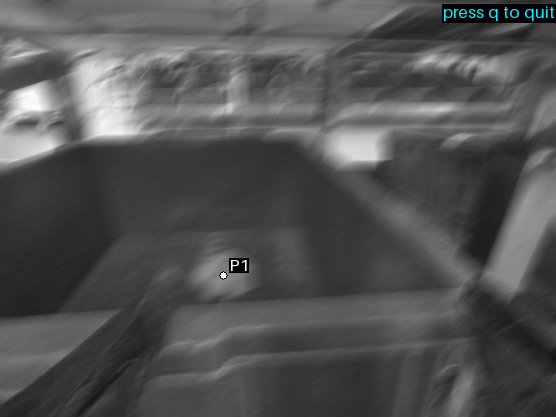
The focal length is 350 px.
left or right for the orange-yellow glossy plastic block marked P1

I'm going with left.

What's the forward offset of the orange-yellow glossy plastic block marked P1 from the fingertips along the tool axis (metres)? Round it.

0.25 m ahead.

